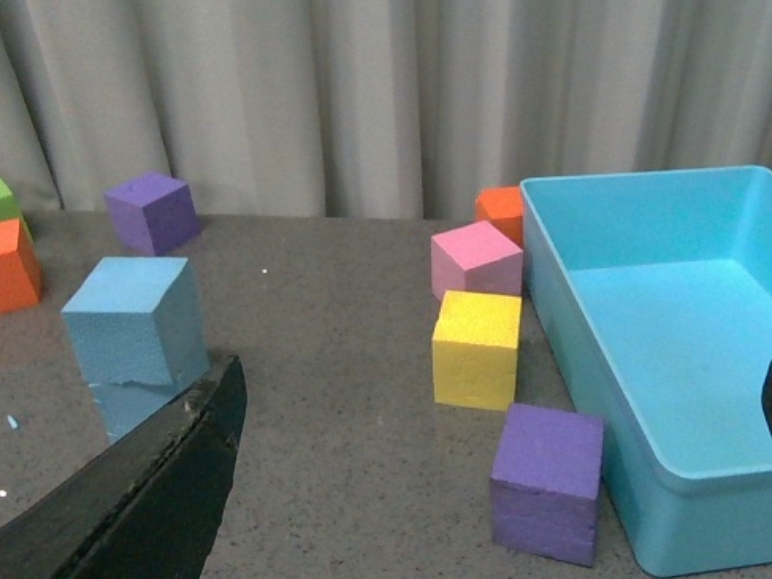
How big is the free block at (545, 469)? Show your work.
True size ~ 8.1 cm
Edges: (540, 554), (550, 410)
Apparent size = sqrt((550 - 540)**2 + (554 - 410)**2) = 144 px
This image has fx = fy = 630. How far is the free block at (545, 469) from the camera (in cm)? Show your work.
Distance = focal length * true size / apparent size = 630 * 8.1 / 144 = 35.4 cm
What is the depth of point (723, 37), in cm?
65.7
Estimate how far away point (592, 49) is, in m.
0.662
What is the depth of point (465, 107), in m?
0.693
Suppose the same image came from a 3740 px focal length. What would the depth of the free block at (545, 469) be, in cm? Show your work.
Distance = focal length * true size / apparent size = 3740 * 8.1 / 144 = 210.4 cm
